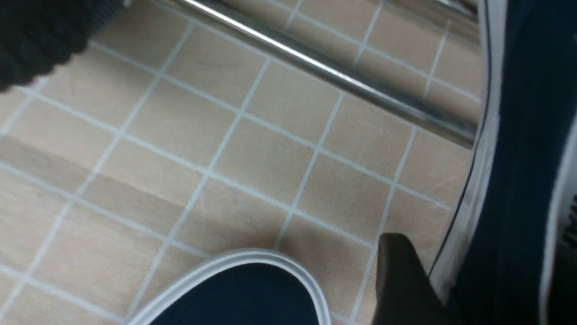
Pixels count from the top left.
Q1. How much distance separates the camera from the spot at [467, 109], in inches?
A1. 10 in

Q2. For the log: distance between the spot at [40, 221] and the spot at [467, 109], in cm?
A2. 24 cm

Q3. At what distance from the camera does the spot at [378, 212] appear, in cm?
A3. 22 cm

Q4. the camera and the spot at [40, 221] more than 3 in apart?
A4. yes

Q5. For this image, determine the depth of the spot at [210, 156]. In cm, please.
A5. 21 cm

